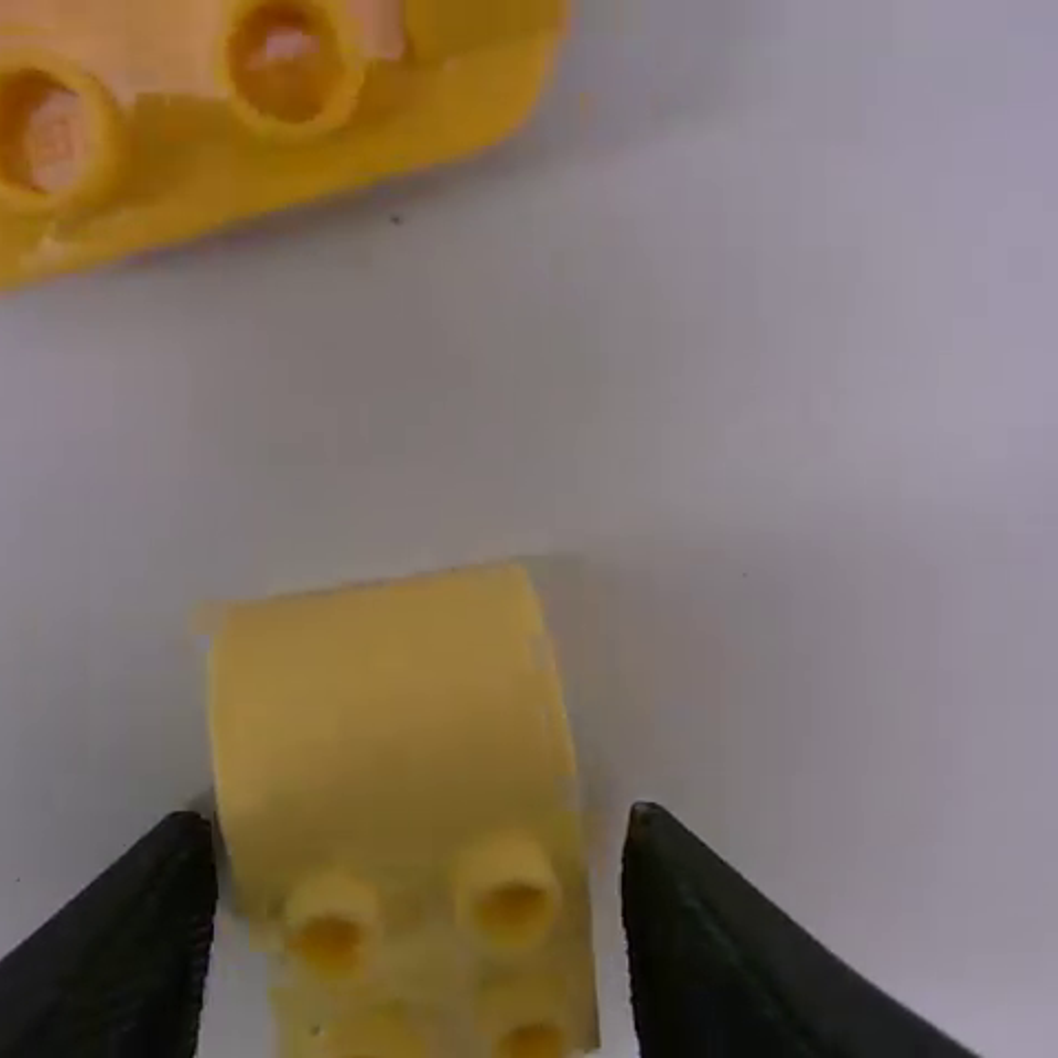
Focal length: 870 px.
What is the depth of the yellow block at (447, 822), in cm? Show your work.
Actual size ≈ 3.2 cm
Edges: (228, 852), (580, 804)
Apparent size = √((580 - 228)² + (852 - 804)²) = 355 px
Depth = focal length × actual size / apparent size = 870 × 3.2 / 355 = 7.8 cm
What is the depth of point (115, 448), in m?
0.079
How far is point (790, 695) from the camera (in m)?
0.095
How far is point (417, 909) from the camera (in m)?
0.079
